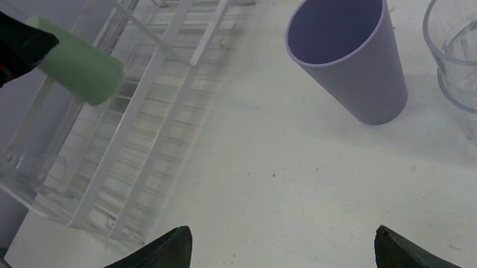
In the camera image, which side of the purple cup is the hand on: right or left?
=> Left
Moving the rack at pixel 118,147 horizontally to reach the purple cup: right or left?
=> Right
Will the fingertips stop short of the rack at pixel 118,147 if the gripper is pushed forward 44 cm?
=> No
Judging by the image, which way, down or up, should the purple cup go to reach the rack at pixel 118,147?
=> Down
